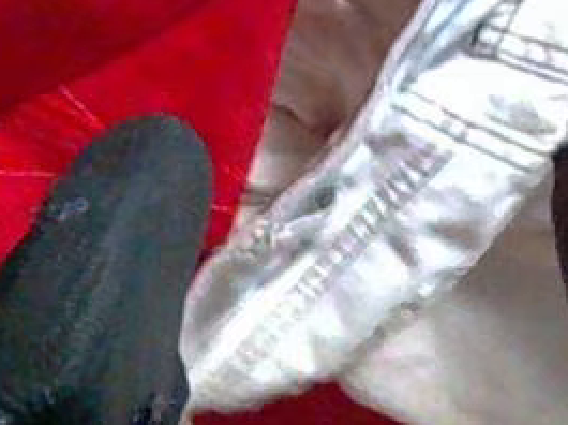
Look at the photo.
the point at (88, 56) depth from viewpoint (inches)	7.5
direct distance the point at (386, 254)–the point at (431, 239) (inches)	0.5
closer one (the point at (116, 342), the point at (431, 239))	point at (116, 342)
